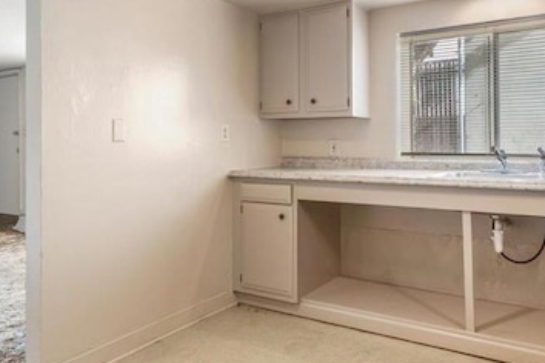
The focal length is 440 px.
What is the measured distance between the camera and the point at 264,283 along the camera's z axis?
3.00 metres

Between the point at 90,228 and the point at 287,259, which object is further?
the point at 287,259

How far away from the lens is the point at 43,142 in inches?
82.0

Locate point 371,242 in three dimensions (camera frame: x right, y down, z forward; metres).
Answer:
(0.74, 0.44, 3.23)

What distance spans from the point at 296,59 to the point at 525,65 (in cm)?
154

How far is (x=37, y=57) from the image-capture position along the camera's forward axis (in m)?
2.06

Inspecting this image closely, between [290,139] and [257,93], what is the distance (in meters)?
0.47

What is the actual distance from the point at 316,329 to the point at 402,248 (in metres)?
0.86

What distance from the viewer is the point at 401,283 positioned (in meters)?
3.11

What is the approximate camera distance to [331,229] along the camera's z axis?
3.26 metres

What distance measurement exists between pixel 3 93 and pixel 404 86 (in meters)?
5.76

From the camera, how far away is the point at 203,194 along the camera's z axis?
9.67ft

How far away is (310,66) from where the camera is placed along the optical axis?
123 inches

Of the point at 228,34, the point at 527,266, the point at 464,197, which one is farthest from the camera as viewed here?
the point at 228,34

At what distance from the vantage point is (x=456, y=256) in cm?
287

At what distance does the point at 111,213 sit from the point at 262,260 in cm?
104

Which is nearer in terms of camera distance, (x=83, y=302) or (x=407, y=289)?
(x=83, y=302)

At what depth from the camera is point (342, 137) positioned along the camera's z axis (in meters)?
3.34

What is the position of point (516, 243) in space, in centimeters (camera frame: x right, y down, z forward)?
(151, 38, 265)

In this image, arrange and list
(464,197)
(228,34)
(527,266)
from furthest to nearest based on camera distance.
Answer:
(228,34) → (527,266) → (464,197)

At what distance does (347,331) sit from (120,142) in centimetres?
167

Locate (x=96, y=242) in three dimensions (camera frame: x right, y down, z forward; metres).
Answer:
(-0.87, 0.30, 2.34)

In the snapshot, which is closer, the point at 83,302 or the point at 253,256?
the point at 83,302
